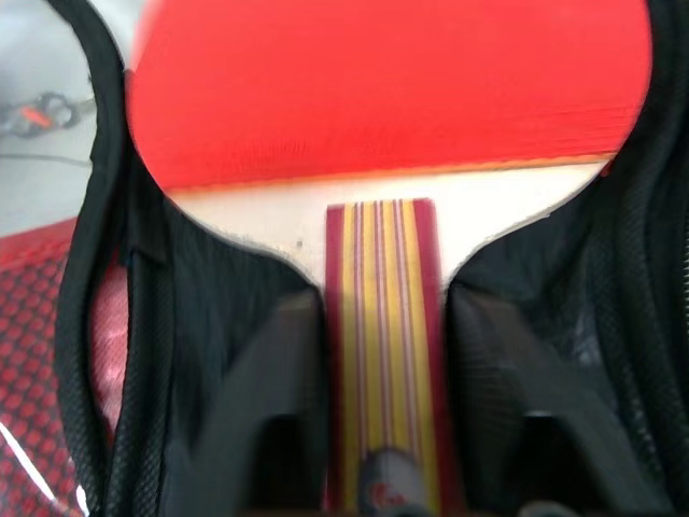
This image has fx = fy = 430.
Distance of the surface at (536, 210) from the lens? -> 0.096 m
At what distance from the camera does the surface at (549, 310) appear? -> 0.089 m
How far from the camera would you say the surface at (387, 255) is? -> 0.088 m
